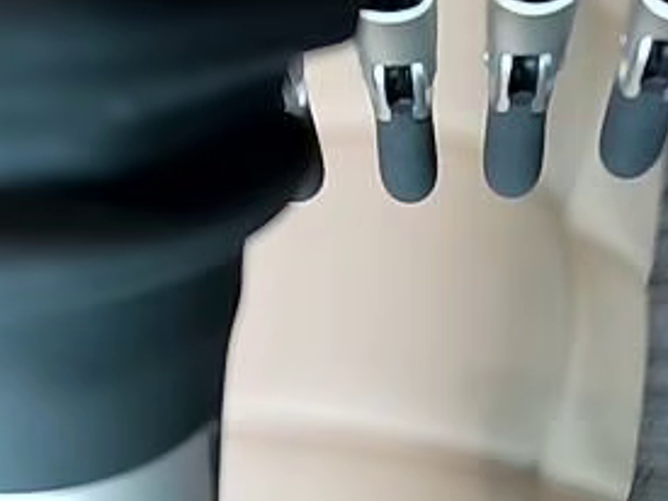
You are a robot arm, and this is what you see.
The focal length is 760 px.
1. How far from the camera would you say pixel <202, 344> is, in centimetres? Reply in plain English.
Relative to the camera, pixel <202, 344> sits at a depth of 6.2cm.
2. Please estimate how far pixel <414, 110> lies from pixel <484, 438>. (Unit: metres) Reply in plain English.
In the real scene, pixel <414, 110> and pixel <484, 438> are separated by 0.297m, point to point.
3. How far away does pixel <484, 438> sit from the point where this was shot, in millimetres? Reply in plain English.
The camera is separated from pixel <484, 438> by 415mm.
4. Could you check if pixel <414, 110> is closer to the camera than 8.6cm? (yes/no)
No.
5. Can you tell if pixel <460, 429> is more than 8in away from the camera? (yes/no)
Yes.
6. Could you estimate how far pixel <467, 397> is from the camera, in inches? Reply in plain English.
In this image, the depth of pixel <467, 397> is roughly 16.3in.
